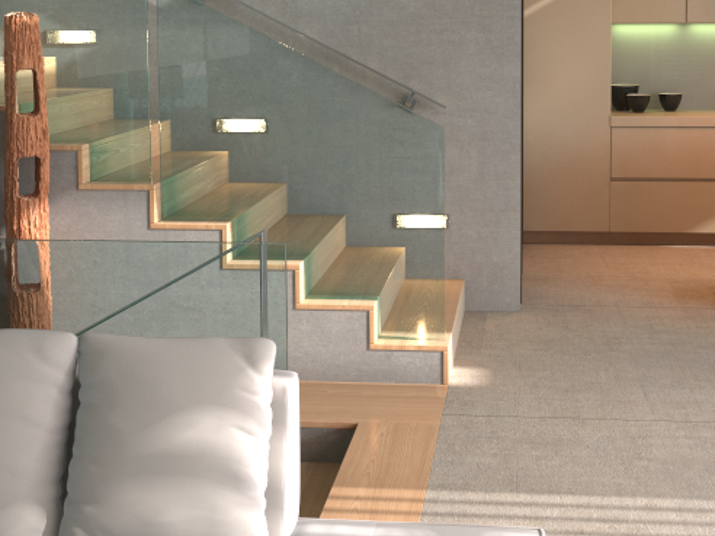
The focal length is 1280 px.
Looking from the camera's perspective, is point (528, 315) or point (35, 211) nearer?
point (35, 211)

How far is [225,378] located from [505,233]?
416 centimetres

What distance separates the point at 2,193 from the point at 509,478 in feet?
8.70

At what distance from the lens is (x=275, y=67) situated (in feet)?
18.3

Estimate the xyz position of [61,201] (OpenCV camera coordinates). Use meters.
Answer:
(-1.31, -0.30, 5.72)

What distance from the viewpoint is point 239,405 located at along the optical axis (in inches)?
114

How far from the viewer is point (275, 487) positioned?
119 inches

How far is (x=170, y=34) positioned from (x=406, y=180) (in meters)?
1.22

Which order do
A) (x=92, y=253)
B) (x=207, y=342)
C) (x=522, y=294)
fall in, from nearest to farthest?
(x=207, y=342) < (x=92, y=253) < (x=522, y=294)

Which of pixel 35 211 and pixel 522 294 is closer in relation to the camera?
pixel 35 211

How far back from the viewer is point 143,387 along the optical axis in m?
2.93

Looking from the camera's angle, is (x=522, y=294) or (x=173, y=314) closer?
(x=173, y=314)

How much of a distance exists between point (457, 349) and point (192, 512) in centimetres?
346

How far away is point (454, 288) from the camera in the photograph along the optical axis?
6.76 m

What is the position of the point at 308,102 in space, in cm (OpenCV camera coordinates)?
(-21, -72, 557)

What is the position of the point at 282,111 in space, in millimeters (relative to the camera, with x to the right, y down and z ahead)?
(-328, -687, 5596)

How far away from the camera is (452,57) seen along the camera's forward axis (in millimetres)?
6764

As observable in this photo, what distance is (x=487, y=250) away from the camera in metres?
6.94

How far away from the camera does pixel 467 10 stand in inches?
264

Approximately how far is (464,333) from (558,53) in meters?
2.92

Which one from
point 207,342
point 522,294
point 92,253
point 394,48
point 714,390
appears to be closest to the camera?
point 207,342

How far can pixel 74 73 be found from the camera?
224 inches

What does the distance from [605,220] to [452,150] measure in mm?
2351
